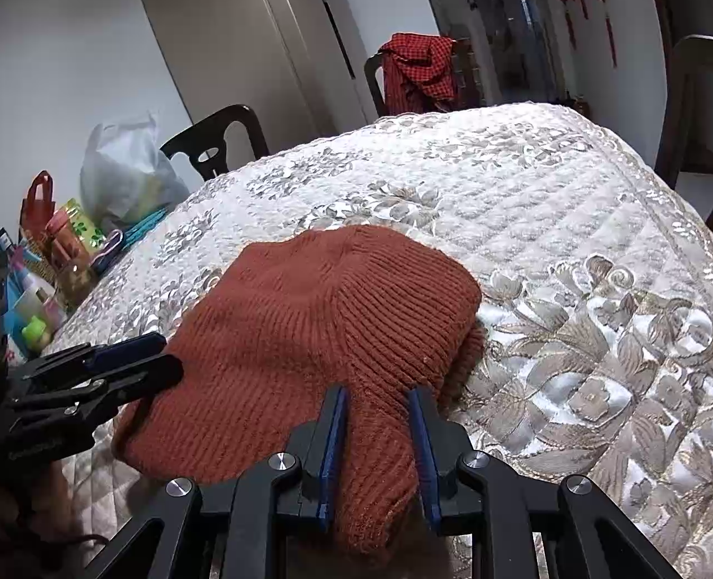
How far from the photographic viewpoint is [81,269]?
1.934 ft

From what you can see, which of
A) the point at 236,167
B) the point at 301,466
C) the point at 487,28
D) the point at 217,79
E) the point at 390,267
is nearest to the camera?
the point at 301,466

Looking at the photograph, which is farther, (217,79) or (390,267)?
(217,79)

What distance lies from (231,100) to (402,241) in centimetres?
131.5

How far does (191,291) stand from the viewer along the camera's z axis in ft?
1.09

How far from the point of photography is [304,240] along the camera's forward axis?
26.0cm

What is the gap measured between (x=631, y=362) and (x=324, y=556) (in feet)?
0.54

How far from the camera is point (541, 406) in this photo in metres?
0.13

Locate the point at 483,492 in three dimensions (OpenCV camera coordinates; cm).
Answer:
(2.8, 4.6, 6.4)

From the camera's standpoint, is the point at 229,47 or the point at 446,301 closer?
the point at 446,301

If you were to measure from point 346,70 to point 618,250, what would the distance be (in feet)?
4.83

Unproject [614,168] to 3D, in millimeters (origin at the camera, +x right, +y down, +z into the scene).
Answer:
(259, -128, 259)

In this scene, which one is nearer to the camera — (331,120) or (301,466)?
(301,466)

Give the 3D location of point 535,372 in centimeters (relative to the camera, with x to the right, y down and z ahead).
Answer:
(8.4, 3.8, 14.2)

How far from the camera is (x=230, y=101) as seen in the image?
116.1 cm

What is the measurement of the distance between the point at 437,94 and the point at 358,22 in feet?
3.28

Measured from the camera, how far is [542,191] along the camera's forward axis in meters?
0.26

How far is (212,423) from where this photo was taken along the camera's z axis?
131 mm

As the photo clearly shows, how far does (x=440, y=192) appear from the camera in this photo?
12.46 inches

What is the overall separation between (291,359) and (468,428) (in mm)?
85

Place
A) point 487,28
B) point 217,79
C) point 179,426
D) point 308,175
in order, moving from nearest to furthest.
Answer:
point 179,426, point 308,175, point 217,79, point 487,28

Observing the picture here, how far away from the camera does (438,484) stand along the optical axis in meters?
0.07

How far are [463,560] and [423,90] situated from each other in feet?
4.12
